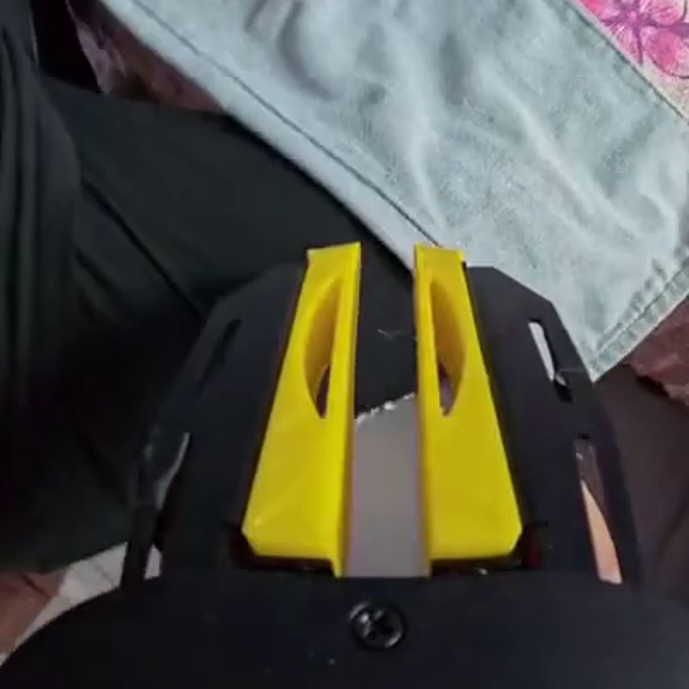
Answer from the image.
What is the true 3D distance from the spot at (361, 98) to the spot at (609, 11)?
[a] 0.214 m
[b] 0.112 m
a
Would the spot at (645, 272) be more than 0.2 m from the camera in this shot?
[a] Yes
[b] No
a
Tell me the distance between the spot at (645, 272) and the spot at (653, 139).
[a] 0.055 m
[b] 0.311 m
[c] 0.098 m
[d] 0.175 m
c
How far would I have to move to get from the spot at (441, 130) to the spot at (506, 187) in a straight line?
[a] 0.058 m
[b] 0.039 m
a
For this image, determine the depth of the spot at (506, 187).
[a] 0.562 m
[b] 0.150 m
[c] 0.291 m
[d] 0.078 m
c
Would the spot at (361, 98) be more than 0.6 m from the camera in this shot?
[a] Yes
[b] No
b
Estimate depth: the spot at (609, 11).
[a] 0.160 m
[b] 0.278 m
b
